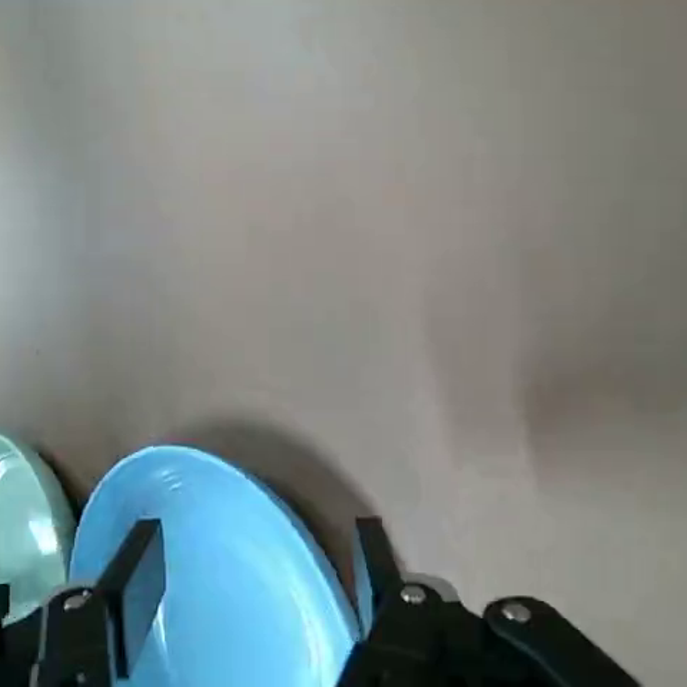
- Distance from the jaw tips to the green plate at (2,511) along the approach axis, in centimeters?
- 22.9 centimeters.
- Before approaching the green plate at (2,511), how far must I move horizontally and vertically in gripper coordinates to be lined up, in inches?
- Left by 7.9 inches, then down by 3.6 inches.
